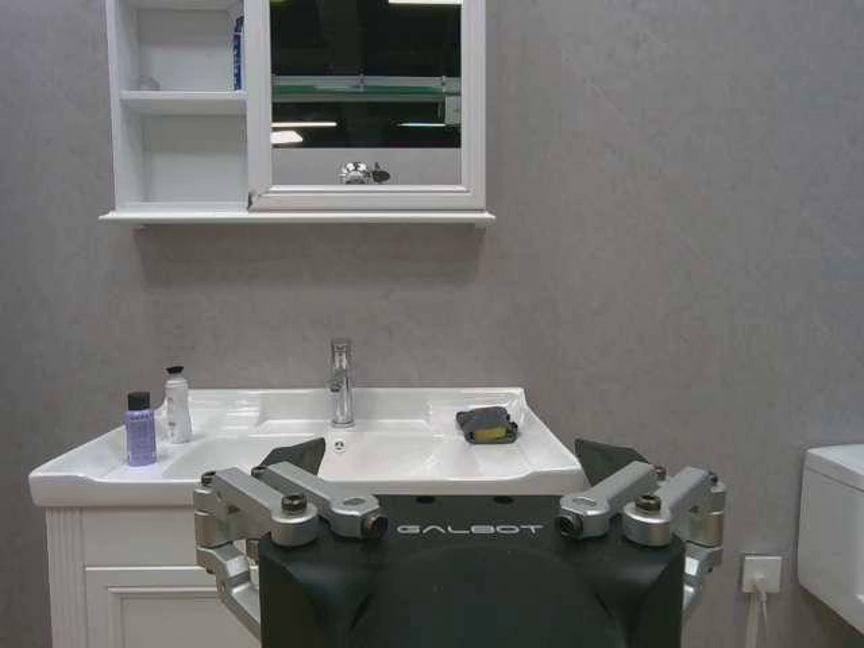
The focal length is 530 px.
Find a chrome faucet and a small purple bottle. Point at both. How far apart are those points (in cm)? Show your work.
Chrome faucet: at (340, 347), depth ≈ 111.1 cm
Small purple bottle: at (139, 417), depth ≈ 87.7 cm
Difference in the image plane ≈ 32.0 cm
Depth difference = 111.1 - 87.7 = 23.4 cm
Distance = √(difference in the image plane² + depth difference²) = √(32.0² + 23.4²) = 39.6 cm
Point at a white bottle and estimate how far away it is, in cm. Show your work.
Position in the image: (178, 417)
Edges: (174, 366), (180, 443)
Size in the image = √((180 - 174)² + (443 - 366)²) = 77 px
Actual size ≈ 15.2 cm
Depth = focal length · actual size / size in the image = 530 · 15.2 / 77 = 104.6 cm
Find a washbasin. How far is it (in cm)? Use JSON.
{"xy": [402, 446], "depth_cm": 108.0}
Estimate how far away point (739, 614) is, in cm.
128.1
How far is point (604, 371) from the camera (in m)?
1.23
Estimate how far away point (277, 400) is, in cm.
118.5
